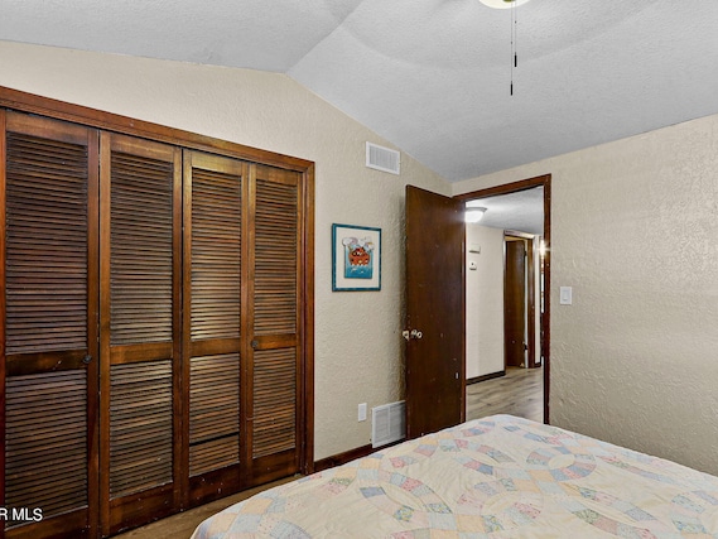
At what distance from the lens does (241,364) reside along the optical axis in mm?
2493

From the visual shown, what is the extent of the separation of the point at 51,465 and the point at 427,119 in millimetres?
2878

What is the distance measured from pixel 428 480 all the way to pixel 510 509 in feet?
0.90

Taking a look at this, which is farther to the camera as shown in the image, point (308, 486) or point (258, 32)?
point (258, 32)

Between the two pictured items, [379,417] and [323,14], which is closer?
[323,14]

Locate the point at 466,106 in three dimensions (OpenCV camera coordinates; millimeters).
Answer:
(686, -1040, 2663)

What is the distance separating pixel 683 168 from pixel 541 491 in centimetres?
210

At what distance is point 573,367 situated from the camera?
2863 millimetres

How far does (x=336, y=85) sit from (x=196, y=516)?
266 centimetres

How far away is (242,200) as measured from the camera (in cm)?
251

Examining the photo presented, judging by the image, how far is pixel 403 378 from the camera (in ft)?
11.0

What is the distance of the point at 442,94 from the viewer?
8.46 ft

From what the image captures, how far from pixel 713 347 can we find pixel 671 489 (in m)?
1.34

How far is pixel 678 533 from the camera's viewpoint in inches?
43.7

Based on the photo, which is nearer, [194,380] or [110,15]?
[110,15]

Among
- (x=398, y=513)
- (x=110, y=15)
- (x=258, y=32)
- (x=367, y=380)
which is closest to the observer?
(x=398, y=513)

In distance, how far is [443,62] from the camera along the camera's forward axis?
7.49 feet

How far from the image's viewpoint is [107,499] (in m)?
2.06

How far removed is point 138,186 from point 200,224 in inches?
14.1

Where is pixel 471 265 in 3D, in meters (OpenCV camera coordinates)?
(1.49, -0.05, 5.53)

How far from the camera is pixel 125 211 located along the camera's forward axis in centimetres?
212

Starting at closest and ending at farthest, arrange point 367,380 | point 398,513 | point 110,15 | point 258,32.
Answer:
point 398,513
point 110,15
point 258,32
point 367,380

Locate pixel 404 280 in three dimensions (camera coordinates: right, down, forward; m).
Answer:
(0.37, 0.09, 3.36)
